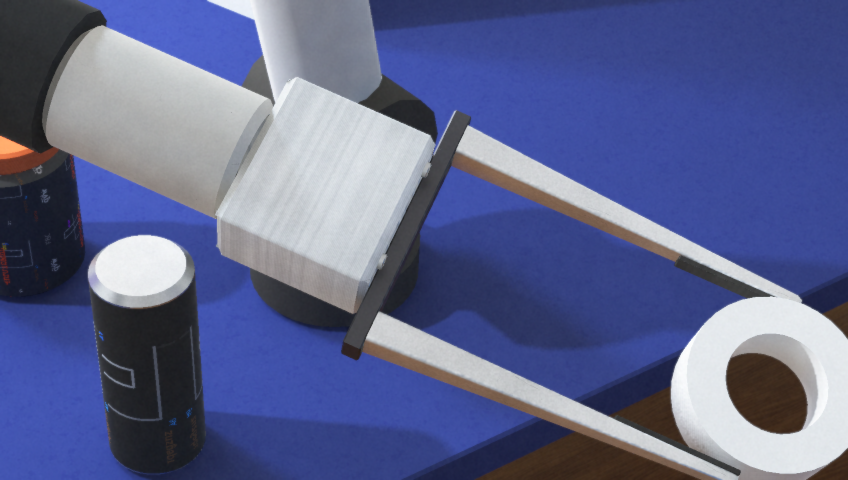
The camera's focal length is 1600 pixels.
> Camera distance of the can located at (149, 352), in inches? Tell me briefly.
Around 31.8 in.
> Work out how far the spot at pixel (207, 319) is from the camera's viewpoint. Give it in inches. Answer in a sentence.
The camera is 38.0 in from the spot at pixel (207, 319).
> If I'm looking through this camera, how far away is the spot at pixel (816, 161), in inches? Tell me briefly.
Close to 43.6 in.
> The spot at pixel (446, 108): more than 80 in from the lens or not?
No
> Straight-line distance, the spot at pixel (816, 161) to the can located at (149, 352), in inches? Tell me briefly.
Looks like 20.5 in.
